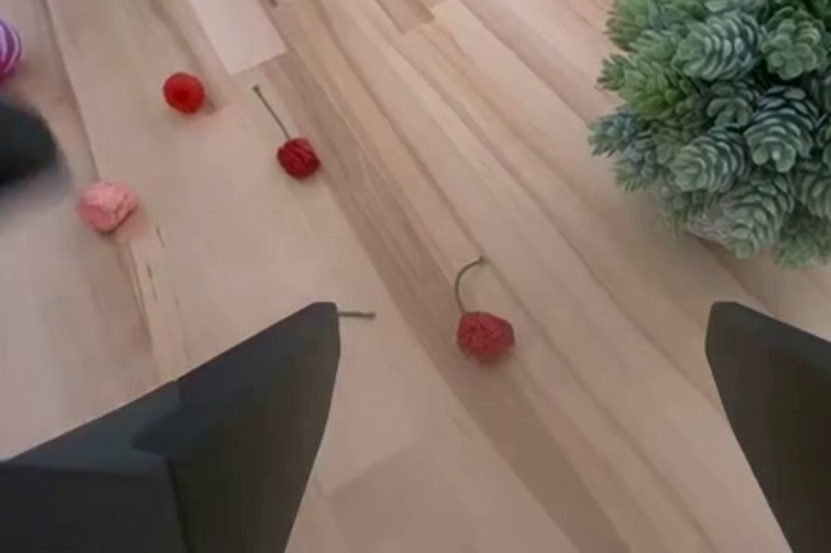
1. If a person looks straight into the lens, is the green stem at <476, 261> on their left side relative to the small red berry at <184, 89>?
Yes.
2. Is pulling the bushy plant at <801, 72> to the left in the photo a way to move it away from the green stem at <476, 261>?
No.
3. In an image editor, if I drag the gripper horizontally until it overlaps the bushy plant at <801, 72>, which direction, right or left, do I drag?
Right.
4. In a depth visualization where nearer surfaces are drawn brighter, which would appear brighter, the bushy plant at <801, 72> or the small red berry at <184, 89>?
The bushy plant.
5. Plotting raw top-origin pixel (x, y) centers on a standard y-up chart, which point sits nearer the chart's bottom, the bushy plant at <801, 72> or the green stem at <476, 261>?
The bushy plant.
6. First claim: the green stem at <476, 261> is nearer the camera than the bushy plant at <801, 72>. Second claim: the bushy plant at <801, 72> is nearer the camera than the green stem at <476, 261>. Which is false, the first claim or the second claim?
The first claim.
